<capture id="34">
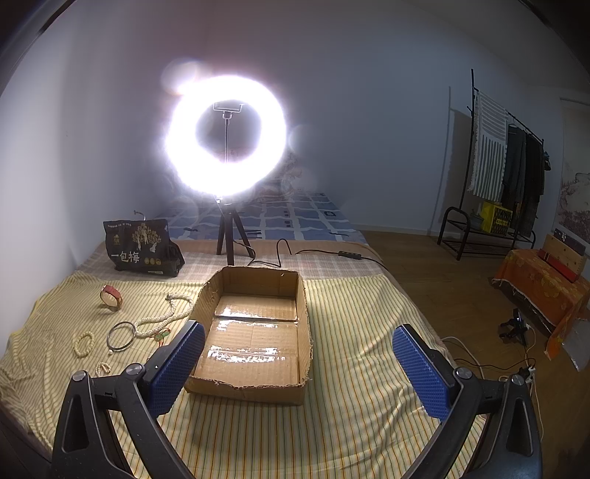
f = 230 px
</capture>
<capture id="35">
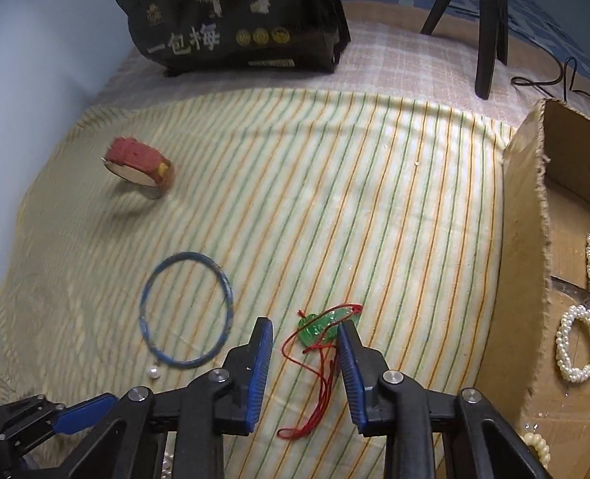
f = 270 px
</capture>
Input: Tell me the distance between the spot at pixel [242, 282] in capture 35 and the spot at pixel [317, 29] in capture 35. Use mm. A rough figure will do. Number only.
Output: 200
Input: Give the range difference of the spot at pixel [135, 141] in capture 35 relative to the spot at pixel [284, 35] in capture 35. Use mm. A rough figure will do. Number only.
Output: -30
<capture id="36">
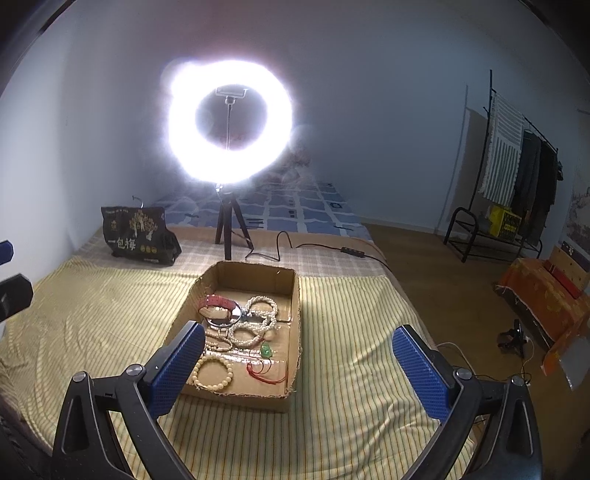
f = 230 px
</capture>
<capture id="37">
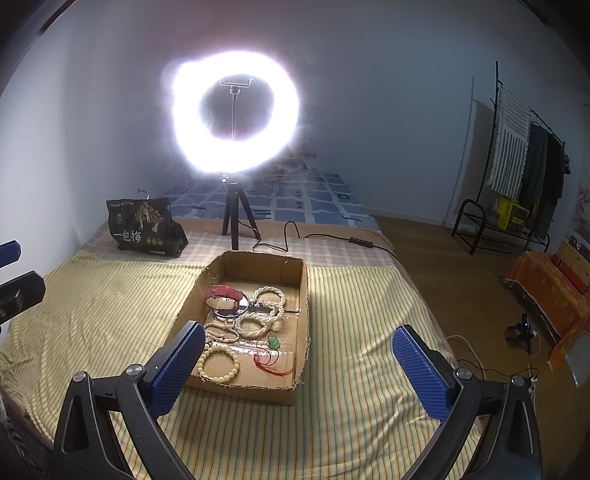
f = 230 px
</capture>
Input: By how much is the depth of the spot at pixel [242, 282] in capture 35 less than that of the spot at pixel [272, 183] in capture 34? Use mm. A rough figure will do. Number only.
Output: 1111
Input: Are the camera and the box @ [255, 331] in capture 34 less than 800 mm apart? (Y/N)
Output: Y.
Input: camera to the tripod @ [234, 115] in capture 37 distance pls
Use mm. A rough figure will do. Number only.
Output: 405
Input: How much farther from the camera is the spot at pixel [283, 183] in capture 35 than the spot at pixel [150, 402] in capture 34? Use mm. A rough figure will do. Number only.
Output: 114
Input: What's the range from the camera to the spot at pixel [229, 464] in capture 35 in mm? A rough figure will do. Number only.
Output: 110
